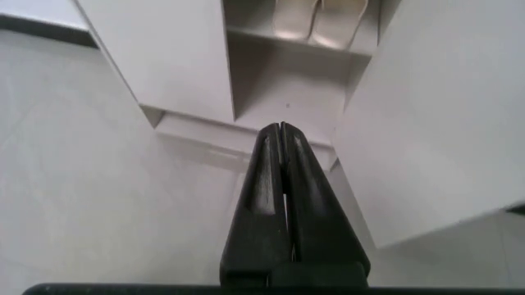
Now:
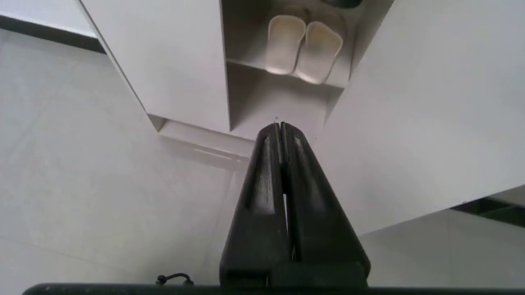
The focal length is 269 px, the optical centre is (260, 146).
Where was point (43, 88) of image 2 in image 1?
[31, 87]
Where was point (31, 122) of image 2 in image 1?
[16, 123]
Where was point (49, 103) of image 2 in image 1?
[37, 103]
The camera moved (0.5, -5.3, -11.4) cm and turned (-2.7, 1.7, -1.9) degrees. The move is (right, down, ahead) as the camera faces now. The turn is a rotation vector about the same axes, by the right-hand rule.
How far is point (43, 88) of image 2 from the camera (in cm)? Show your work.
Same point in image 1: (31, 87)
Lens distortion: small
With the camera's turn undone = (31, 87) rotated by (2.7, -1.7, 1.9) degrees = (16, 64)
Parallax in x = 16 - 43 = -27 px
Pixels from centre = 16 - 260 = -244 px
Depth = (focal length × move right - pixels from centre × move ahead) / parallax = (269 × 0.5 - (-244) × (-11.4)) / (-27) = (134.5 - 2781.6) / (-27) = -2647.1 / (-27) = 98.0 cm
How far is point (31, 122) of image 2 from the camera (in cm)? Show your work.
Same point in image 1: (16, 123)
Lens distortion: small
With the camera's turn undone = (16, 123) rotated by (2.7, -1.7, 1.9) degrees = (1, 101)
Parallax in x = 1 - 31 = -30 px
Pixels from centre = 1 - 260 = -259 px
Depth = (focal length × move right - pixels from centre × move ahead) / parallax = (269 × 0.5 - (-259) × (-11.4)) / (-30) = (134.5 - 2952.6) / (-30) = -2818.1 / (-30) = 93.9 cm
